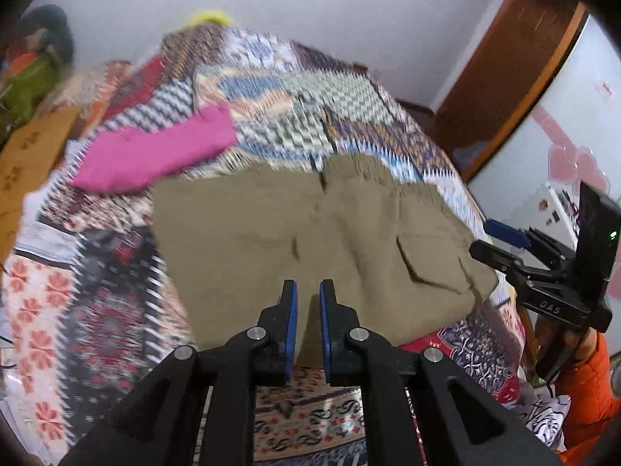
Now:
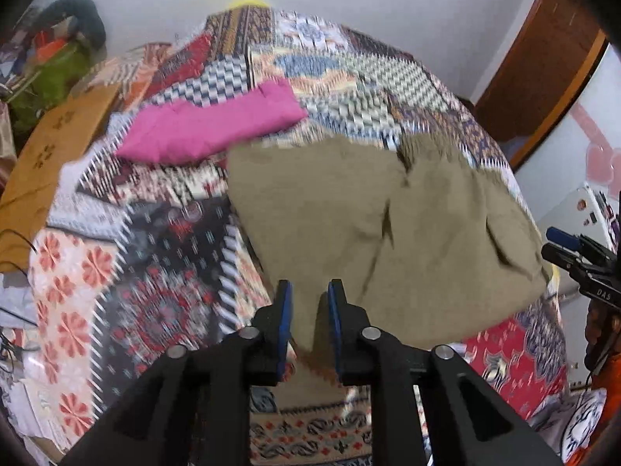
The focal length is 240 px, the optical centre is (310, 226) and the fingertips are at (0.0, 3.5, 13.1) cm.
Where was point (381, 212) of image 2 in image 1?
[290, 238]
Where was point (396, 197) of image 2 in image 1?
[307, 222]
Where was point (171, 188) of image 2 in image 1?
[116, 216]
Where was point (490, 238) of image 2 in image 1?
[402, 257]
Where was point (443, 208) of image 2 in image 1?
[350, 230]
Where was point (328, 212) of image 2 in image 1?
[239, 240]
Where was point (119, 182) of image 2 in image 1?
[73, 211]
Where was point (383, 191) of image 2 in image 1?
[296, 216]
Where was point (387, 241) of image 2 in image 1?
[295, 266]
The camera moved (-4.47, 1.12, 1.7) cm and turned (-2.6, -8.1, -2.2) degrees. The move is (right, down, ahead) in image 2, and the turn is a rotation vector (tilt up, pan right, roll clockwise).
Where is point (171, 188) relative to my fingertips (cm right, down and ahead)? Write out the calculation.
Match in image 1: (116, 216)
Lens distortion: too large to triangulate
Estimated depth ≈ 22.1 cm
Right of the camera ≈ -14.8 cm
Down from the camera ≈ -4.1 cm
Offset = (right, down, depth) − fingertips = (-14.8, -4.1, 22.1) − (0.0, 3.5, 13.1) = (-14.8, -7.6, 9.0) cm
Between the fingers? no
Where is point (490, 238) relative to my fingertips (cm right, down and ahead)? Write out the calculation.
Match in image 1: (402, 257)
Lens distortion: too large to triangulate
Estimated depth ≈ 14.5 cm
Right of the camera ≈ 13.6 cm
Down from the camera ≈ 0.9 cm
Offset = (right, down, depth) − fingertips = (13.6, 0.9, 14.5) − (0.0, 3.5, 13.1) = (13.6, -2.6, 1.4) cm
Between the fingers? no
